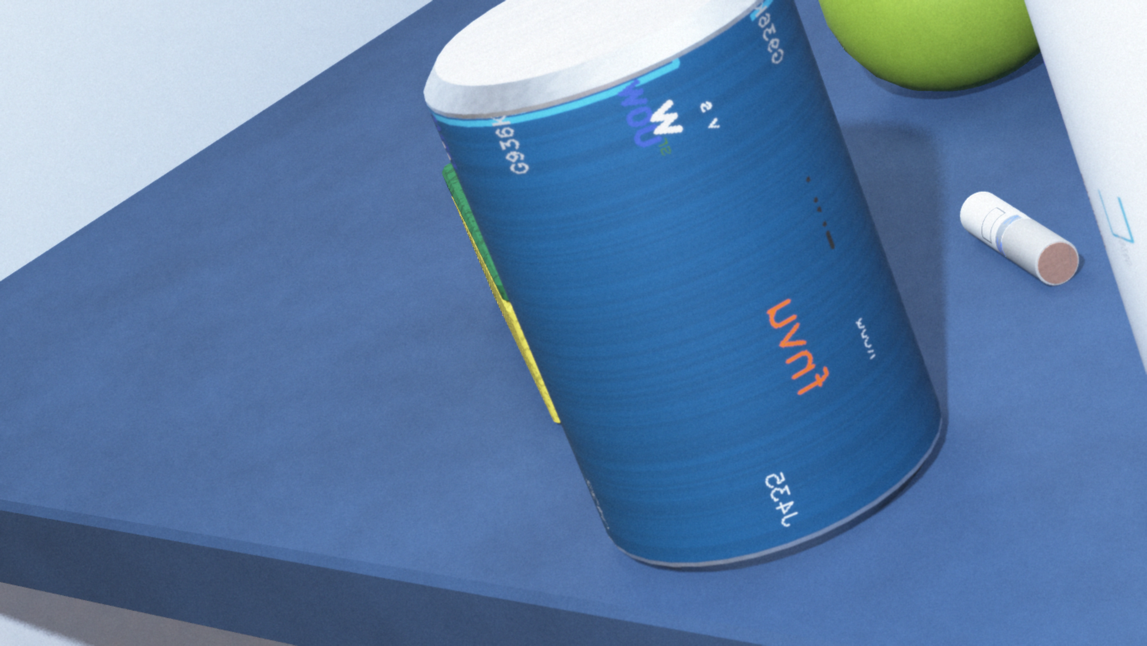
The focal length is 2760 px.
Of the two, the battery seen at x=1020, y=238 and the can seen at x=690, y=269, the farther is the battery.
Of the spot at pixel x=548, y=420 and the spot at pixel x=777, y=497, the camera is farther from the spot at pixel x=548, y=420.
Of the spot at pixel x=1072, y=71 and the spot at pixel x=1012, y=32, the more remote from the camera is the spot at pixel x=1012, y=32.
